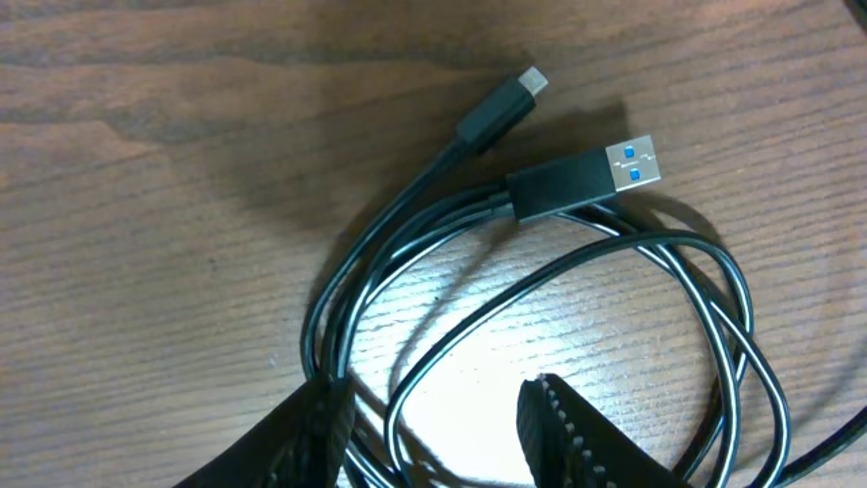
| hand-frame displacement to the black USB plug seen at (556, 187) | 33 mm right, then 34 mm up, then 41 mm forward |
